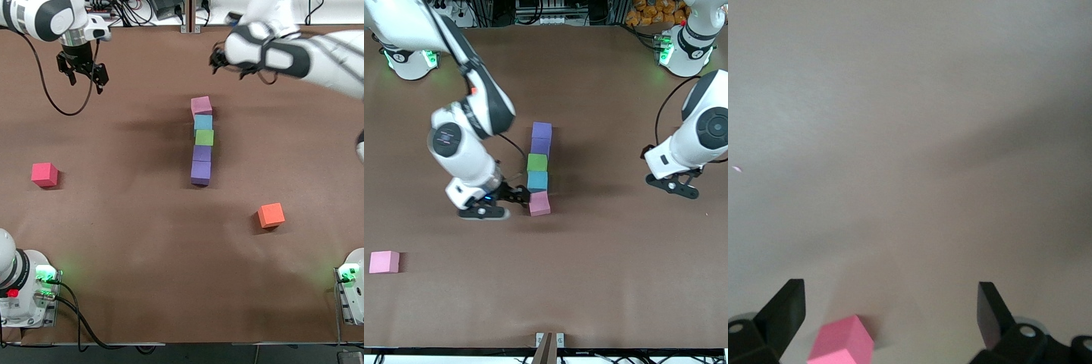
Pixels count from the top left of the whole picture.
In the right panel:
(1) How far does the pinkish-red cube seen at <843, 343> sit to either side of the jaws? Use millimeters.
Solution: Best guess: 75 mm to the left.
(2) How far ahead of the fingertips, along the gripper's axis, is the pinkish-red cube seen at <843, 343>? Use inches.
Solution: It's 7.7 in.
